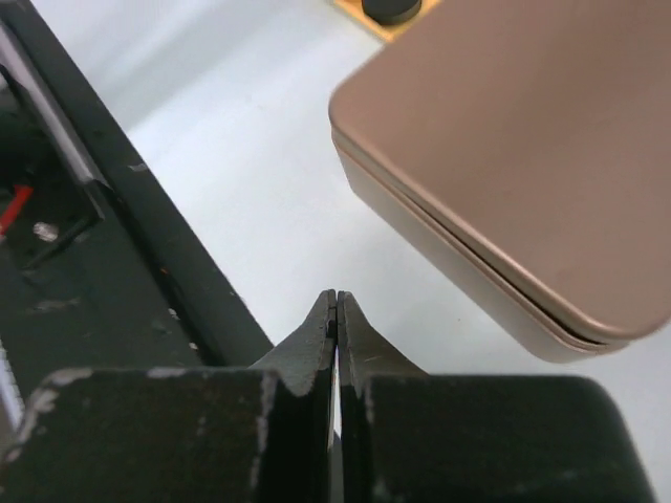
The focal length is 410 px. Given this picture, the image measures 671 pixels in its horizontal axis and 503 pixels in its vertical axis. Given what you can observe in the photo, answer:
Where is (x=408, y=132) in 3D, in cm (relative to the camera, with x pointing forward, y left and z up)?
(20.1, -3.4, 6.0)

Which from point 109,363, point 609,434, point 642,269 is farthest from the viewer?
point 109,363

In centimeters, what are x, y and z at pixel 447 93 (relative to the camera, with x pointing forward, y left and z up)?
(20.6, -5.4, 8.1)

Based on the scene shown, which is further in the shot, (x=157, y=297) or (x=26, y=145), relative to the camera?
(x=26, y=145)

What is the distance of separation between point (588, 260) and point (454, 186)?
6.3cm

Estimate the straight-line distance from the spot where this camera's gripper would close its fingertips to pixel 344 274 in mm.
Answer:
108

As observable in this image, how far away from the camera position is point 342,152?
0.226 meters

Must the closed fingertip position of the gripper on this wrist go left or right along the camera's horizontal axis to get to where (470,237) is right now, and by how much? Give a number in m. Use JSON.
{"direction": "right", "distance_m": 0.058}

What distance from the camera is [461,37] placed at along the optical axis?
0.718 feet

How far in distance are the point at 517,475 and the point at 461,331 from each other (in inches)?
8.36

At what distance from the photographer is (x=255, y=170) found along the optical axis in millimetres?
298

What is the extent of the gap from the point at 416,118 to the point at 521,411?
0.626 feet

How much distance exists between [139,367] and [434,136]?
230 mm

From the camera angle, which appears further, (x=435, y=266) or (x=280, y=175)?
(x=280, y=175)

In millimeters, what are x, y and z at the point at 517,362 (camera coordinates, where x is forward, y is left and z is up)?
(220, -96, -58)

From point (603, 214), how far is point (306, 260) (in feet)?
0.539

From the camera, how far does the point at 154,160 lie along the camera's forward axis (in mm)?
324

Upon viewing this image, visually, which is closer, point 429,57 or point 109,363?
point 429,57

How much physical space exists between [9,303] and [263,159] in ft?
0.723

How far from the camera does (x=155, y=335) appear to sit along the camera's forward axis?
0.271 metres

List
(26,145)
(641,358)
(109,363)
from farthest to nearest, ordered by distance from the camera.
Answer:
(26,145)
(109,363)
(641,358)

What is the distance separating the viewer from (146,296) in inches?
11.16

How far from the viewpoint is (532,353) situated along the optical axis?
218 mm

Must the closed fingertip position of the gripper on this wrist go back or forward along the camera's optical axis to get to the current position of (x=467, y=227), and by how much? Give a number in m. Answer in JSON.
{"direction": "forward", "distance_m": 0.029}

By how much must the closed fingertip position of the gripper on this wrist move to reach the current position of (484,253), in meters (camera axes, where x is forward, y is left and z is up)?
(0.029, -0.064, 0.017)

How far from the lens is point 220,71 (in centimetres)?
34.2

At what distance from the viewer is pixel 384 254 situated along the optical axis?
257mm
